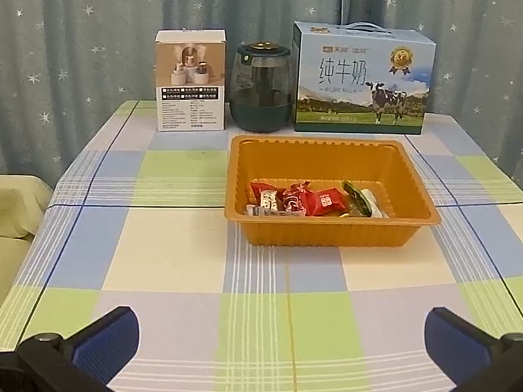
The horizontal direction the white carton near <191, 81> must move in the image to reach the milk box near <363, 77> is right.
For the white carton near <191, 81> to get to the orange tray near <417, 185>, it must be dragged across the image to the right.
The way the white carton near <191, 81> must go, vertically in the frame, to land at the orange tray near <417, 185> is down.
